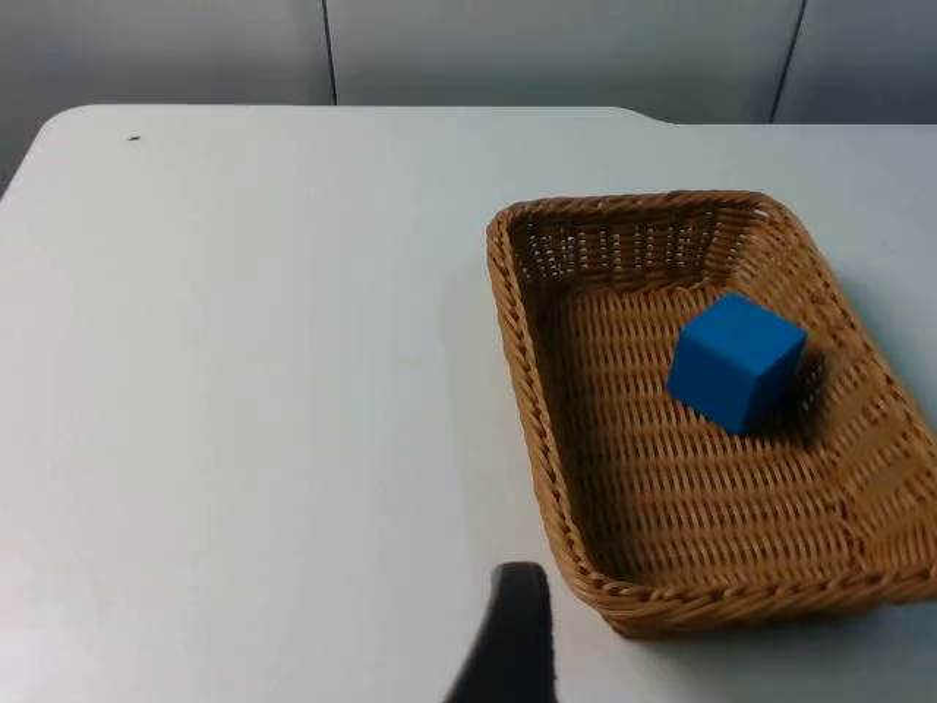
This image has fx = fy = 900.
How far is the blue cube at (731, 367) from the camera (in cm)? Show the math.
Actual size ≈ 7.2 cm
Opposite edges: (705, 418), (764, 307)
Size in the image = √((764 - 705)² + (418 - 307)²) = 126 px
Distance = focal length × actual size / size in the image = 900 × 7.2 / 126 = 51.4 cm
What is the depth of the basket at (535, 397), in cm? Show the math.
Actual size ≈ 19.7 cm
Opposite edges: (525, 429), (893, 376)
Size in the image = √((893 - 525)² + (429 - 376)²) = 372 px
Distance = focal length × actual size / size in the image = 900 × 19.7 / 372 = 47.7 cm
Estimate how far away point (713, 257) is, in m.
0.61
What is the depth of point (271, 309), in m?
0.61
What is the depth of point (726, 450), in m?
0.52
